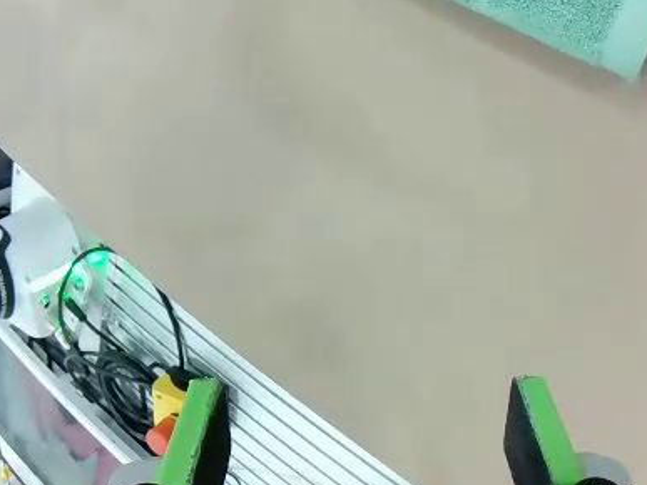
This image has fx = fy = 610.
In camera coordinates, the point at [641, 193] has a depth of 10.7 inches.
The extra depth of the point at [356, 283] over the point at [385, 19] is 2.6 inches.
Straight-line distance, the point at [385, 19] to the point at [629, 45]: 5.2 inches.
Ranking the point at [146, 392] and the point at [473, 59] by depth, the farther comes out as the point at [146, 392].
Relative to the camera, the point at [629, 45] sits at a depth of 9.9 inches.
A string stretched from the point at [137, 377] to the point at [146, 392] would measure 2.5 inches.
Taking depth into account, the point at [473, 59] and the point at [356, 283] are 6.3 inches apart.
